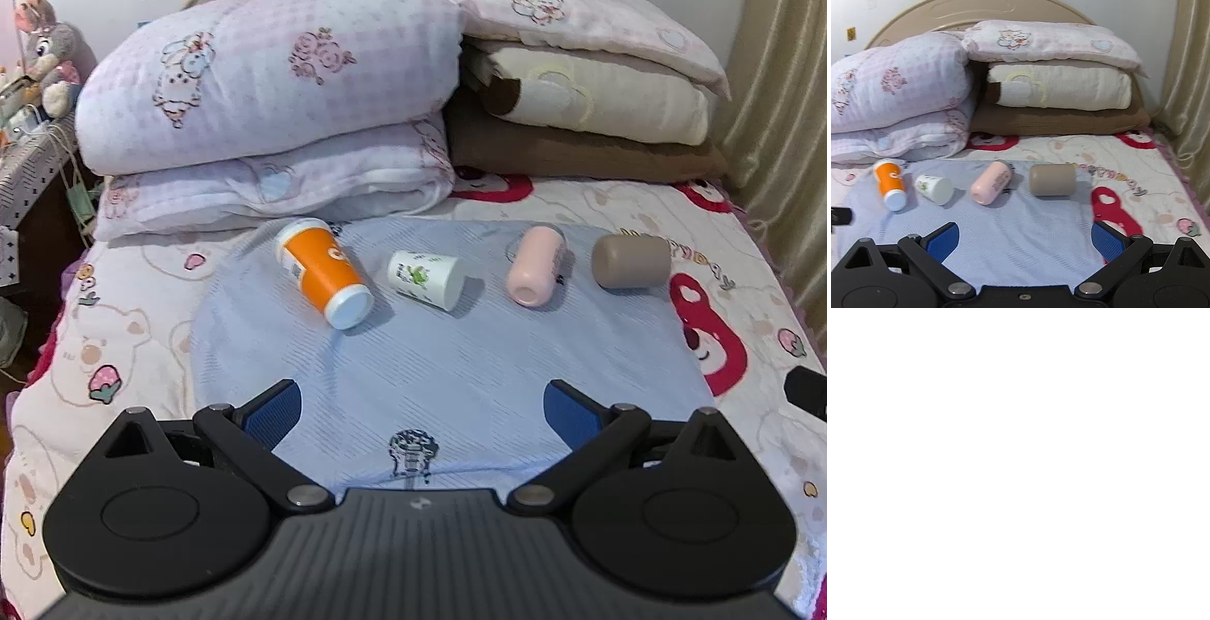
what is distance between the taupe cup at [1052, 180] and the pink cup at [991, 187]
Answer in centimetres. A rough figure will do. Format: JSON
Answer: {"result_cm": 14}
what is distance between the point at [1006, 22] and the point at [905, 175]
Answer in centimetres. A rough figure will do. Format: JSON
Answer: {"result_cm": 67}
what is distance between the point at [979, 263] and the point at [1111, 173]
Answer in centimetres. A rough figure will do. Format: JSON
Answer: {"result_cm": 46}
